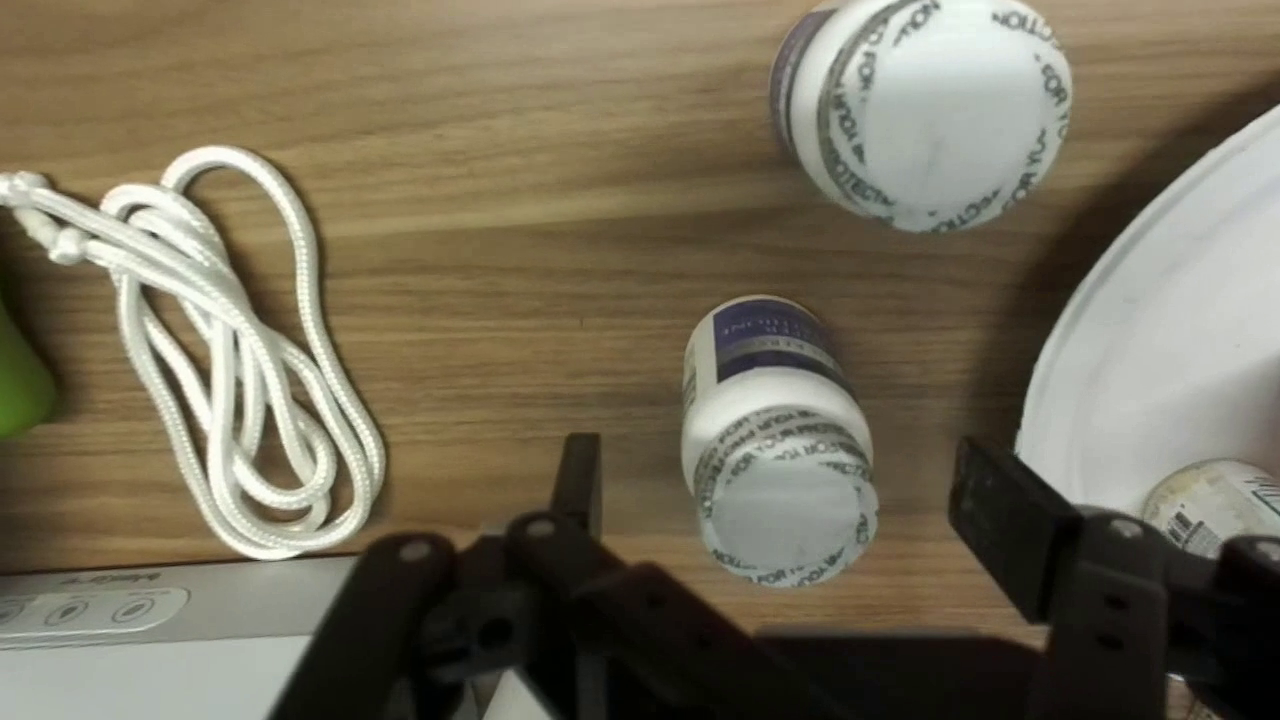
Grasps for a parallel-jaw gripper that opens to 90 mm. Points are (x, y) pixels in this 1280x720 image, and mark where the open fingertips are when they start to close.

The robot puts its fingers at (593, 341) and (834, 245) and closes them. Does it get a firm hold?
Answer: No

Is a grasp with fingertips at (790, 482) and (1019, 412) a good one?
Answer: No

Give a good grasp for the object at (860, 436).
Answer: [[644, 460], [909, 414]]

